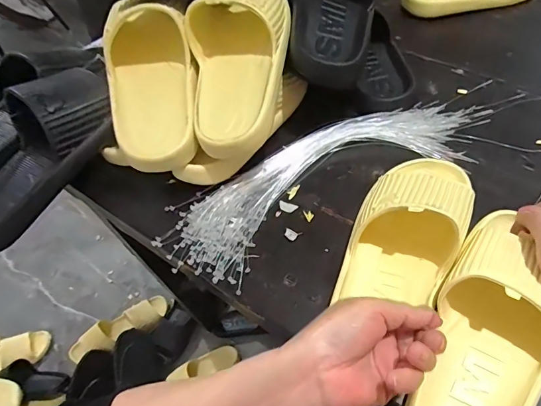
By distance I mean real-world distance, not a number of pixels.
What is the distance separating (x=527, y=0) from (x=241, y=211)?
0.618m

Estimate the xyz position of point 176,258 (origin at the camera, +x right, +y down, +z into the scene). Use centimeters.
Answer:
(-9.2, 5.8, 40.2)

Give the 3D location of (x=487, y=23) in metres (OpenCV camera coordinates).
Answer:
(0.365, -0.300, 0.622)

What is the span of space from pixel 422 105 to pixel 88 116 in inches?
15.84

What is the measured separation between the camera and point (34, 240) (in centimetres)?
171.1

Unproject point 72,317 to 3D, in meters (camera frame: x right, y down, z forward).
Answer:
(-0.706, 0.425, 1.483)

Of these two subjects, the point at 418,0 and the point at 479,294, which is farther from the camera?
the point at 418,0

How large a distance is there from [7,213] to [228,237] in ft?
0.805

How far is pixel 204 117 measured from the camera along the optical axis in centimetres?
42.3

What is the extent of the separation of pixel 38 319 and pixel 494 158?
1.600 metres

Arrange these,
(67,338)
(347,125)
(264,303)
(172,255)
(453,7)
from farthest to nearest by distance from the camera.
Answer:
(67,338), (453,7), (347,125), (172,255), (264,303)

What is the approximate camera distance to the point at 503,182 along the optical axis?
39.4 centimetres

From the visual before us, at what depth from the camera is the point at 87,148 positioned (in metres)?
0.474

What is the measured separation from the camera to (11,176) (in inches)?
19.67

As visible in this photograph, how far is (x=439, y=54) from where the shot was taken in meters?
0.603

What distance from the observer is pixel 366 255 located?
34.6 cm

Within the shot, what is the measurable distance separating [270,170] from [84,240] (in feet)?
4.783

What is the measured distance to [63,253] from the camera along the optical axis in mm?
1676

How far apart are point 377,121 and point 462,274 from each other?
0.245 metres

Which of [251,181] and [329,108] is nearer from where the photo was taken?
[251,181]

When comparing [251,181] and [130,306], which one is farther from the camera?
[130,306]

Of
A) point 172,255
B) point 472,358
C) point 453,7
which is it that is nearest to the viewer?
point 472,358

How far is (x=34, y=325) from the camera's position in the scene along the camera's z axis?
148.5 cm
